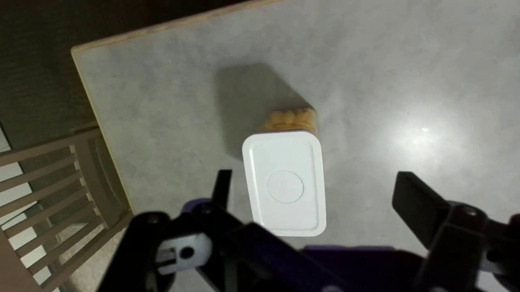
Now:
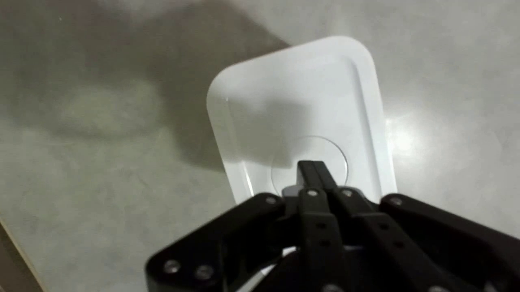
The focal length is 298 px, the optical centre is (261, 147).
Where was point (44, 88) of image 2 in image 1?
[154, 97]
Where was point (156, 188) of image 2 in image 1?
[207, 166]
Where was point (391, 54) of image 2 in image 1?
[365, 117]
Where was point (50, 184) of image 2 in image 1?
[147, 151]
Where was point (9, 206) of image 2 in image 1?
[121, 158]
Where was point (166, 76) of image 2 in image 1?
[225, 104]
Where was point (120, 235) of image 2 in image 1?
[181, 189]
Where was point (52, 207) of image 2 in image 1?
[145, 164]
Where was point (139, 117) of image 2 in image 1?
[205, 123]
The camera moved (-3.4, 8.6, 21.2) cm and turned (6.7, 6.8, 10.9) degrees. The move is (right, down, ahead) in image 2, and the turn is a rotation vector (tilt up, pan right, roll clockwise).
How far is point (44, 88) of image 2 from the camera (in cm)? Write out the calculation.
Same point in image 1: (154, 97)
Lens distortion: small
Corrected for the turn = (154, 97) rotated by (-6.7, -6.8, -10.9) degrees = (109, 156)
Parallax in y = 156 - 88 = 68 px
Pixels from centre = 156 - 147 = 9 px
Depth = (focal length * move down - pixels from centre * move ahead) / parallax = (298 * 8.6 - 9 * 21.2) / 68 = (2562.8 - 190.8) / 68 = 2372 / 68 = 34.9 cm
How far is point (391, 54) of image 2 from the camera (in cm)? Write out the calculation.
Same point in image 1: (365, 117)
Lens distortion: small
Corrected for the turn = (365, 117) rotated by (-6.7, -6.8, -10.9) degrees = (322, 137)
Parallax in y = 137 - 54 = 83 px
Pixels from centre = 137 - 147 = -10 px
Depth = (focal length * move down - pixels from centre * move ahead) / parallax = (298 * 8.6 - (-10) * 21.2) / 83 = (2562.8 - (-212)) / 83 = 2774.8 / 83 = 33.4 cm
